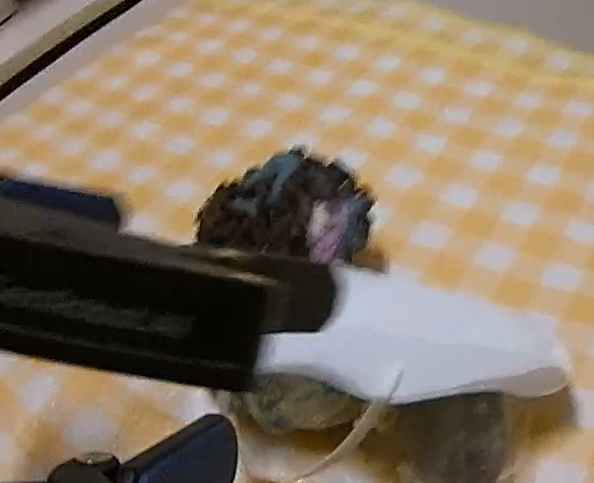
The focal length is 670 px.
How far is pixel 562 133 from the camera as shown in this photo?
0.422 meters

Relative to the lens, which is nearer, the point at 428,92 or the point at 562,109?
the point at 562,109

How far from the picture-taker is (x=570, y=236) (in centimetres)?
35.4

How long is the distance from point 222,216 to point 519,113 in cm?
23.5

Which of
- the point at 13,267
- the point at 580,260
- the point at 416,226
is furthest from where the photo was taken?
the point at 416,226

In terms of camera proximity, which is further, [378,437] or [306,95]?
[306,95]

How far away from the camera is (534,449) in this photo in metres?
0.261

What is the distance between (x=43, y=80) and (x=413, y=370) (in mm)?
482

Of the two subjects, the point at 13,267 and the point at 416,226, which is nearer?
the point at 13,267

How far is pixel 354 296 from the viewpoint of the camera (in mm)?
292

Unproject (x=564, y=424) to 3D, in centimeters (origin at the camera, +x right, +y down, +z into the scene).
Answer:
(11.3, 8.0, 26.6)

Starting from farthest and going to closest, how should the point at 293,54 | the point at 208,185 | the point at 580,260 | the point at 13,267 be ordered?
the point at 293,54, the point at 208,185, the point at 580,260, the point at 13,267

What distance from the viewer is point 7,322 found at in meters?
0.116

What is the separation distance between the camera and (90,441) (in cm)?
29.8

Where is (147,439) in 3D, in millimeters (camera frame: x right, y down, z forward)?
(-72, 89, 295)

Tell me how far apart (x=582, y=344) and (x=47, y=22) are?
58.9cm

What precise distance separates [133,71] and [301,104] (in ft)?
0.545

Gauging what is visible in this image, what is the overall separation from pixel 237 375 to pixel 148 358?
0.020 meters

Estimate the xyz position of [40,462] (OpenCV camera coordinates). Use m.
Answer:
(-0.125, 0.100, 0.289)

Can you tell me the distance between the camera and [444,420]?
255mm

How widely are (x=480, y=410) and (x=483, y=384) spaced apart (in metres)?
0.015

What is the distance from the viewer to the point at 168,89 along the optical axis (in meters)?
0.527

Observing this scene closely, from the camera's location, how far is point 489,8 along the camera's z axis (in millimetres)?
587
